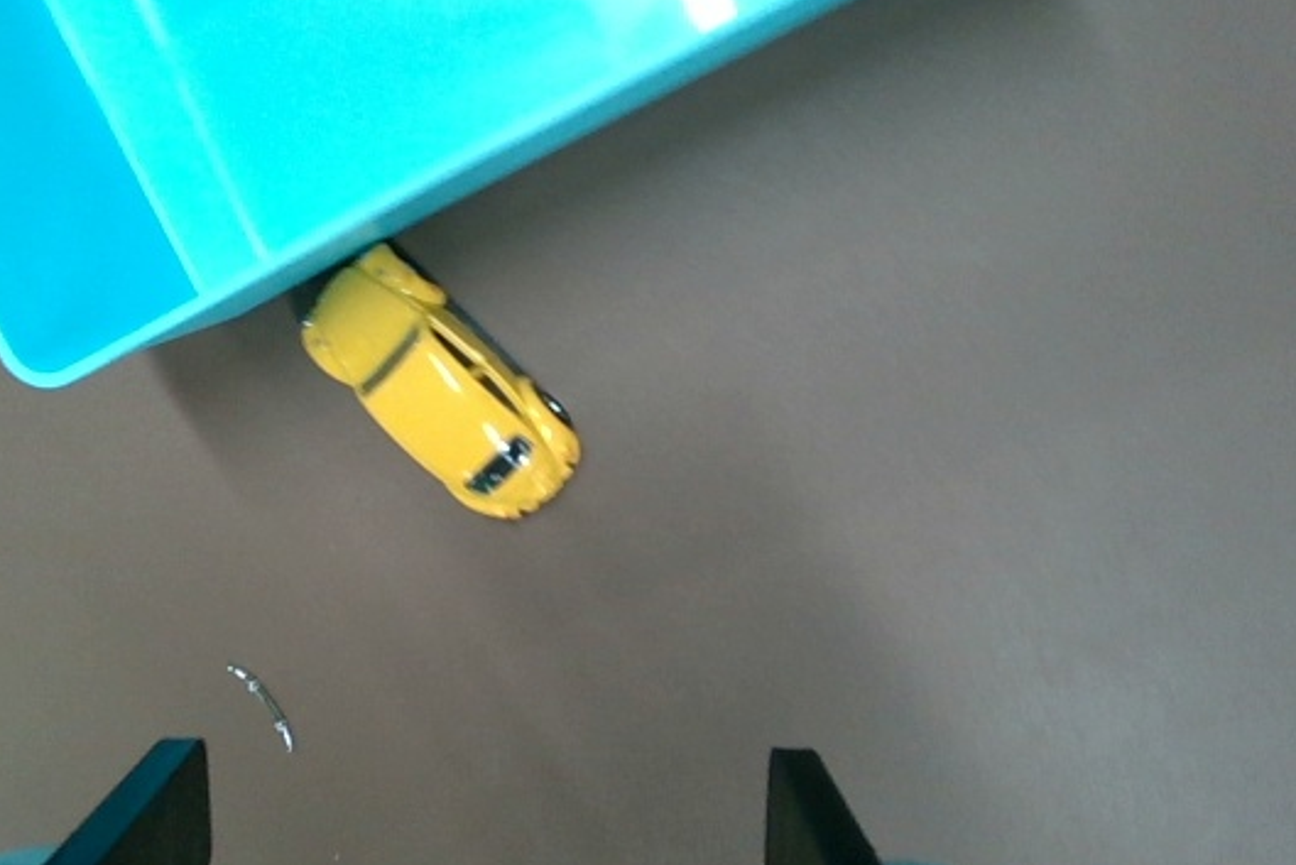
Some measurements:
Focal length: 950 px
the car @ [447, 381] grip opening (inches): 1.8
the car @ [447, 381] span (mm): 108
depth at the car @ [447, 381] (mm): 314
